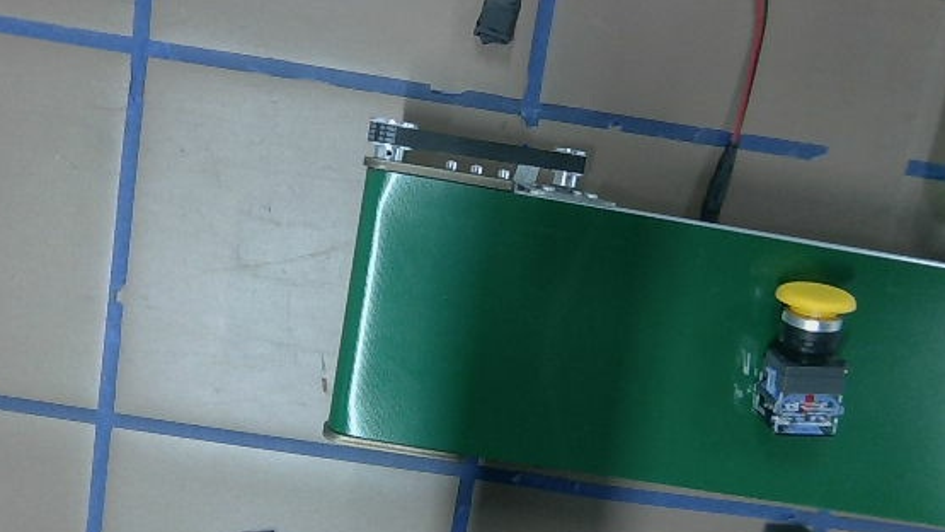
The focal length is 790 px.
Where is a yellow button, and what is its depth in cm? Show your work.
Location: (816, 300)
Opposite edges: (778, 300), (853, 300)
Size in the image = 853 - 778 = 75 px
Physical size ~ 3.9 cm
Depth = focal length * physical size / size in the image = 790 * 3.9 / 75 = 41.1 cm
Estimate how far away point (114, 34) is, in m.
0.474
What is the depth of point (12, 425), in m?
0.515
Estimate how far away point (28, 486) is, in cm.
52.2
